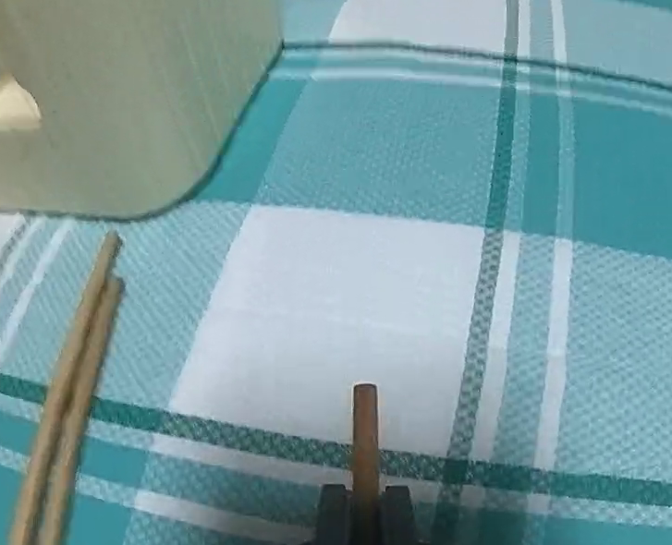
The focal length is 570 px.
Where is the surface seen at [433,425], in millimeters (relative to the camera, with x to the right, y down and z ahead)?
(25, 39, 139)

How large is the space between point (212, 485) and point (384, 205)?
0.100 metres

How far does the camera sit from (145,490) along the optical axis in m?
0.136

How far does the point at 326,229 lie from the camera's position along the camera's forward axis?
0.178 m

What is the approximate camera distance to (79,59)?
0.135m

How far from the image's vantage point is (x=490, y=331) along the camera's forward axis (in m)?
0.152

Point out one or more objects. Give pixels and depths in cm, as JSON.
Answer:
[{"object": "utensil holder", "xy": [113, 25], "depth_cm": 13.5}, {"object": "dark chopstick", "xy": [365, 441], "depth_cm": 12.8}]

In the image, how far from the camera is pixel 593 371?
0.460 ft

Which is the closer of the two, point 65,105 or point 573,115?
point 65,105

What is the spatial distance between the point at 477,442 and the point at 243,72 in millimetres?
157

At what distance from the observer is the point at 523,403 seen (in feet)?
0.456

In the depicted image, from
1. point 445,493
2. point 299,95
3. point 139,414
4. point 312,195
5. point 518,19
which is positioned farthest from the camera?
point 518,19

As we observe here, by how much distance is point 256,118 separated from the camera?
0.214 metres

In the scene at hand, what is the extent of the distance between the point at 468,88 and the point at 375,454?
14.9 centimetres

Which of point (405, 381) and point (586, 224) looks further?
point (586, 224)

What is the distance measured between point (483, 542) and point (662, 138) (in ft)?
0.535

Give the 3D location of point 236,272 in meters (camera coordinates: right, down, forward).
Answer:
(-0.031, 0.000, 0.173)

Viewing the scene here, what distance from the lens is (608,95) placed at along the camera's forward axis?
0.669 feet
